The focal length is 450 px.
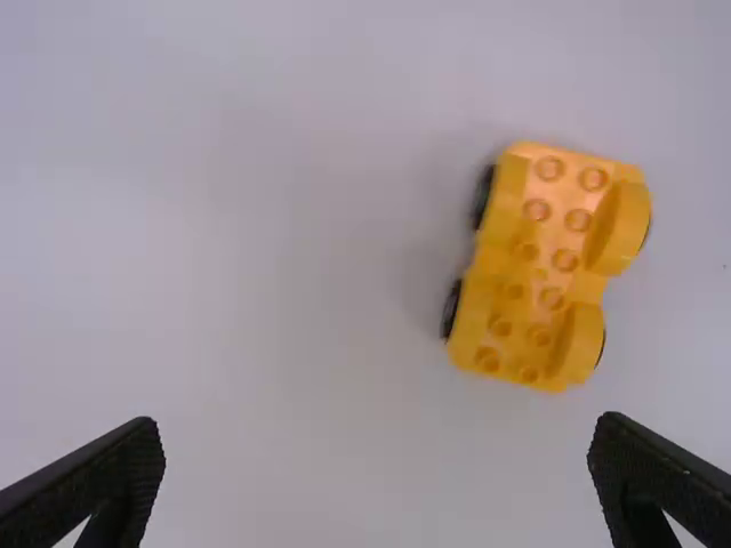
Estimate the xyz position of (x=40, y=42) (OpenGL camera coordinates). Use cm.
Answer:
(-14.9, 10.5, -19.7)

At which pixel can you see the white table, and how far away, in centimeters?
(229, 285), 21.3 centimeters

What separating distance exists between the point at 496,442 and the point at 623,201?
12.5cm

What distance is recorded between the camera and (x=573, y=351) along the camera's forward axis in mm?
162

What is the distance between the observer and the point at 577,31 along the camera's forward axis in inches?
6.52

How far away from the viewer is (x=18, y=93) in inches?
8.04

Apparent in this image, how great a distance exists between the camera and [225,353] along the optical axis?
22.2 centimetres

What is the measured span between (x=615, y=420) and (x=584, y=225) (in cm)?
9.1

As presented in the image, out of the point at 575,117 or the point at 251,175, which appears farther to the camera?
the point at 251,175

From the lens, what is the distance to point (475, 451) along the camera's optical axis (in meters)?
0.216

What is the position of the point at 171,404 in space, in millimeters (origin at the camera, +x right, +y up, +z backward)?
(-108, -67, -235)

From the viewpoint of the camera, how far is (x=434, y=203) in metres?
0.189

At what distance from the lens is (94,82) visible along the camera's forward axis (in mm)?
198

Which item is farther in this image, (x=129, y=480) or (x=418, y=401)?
(x=418, y=401)

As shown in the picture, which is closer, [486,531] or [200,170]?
[200,170]

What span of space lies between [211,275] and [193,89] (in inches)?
3.28

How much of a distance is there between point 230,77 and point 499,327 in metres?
0.152

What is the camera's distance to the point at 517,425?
20.9 centimetres
